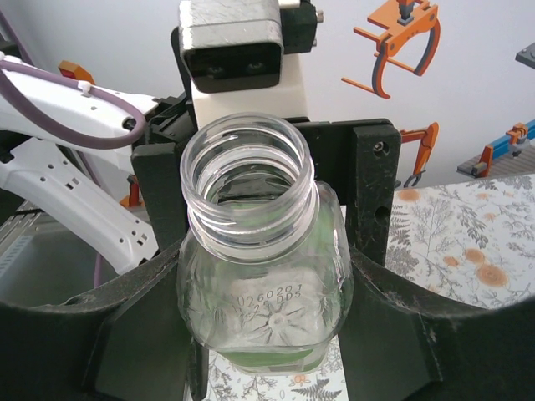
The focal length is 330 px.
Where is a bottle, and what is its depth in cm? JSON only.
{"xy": [264, 284], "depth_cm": 9.4}
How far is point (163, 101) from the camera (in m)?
0.300
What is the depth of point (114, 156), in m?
0.291
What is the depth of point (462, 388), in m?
0.049
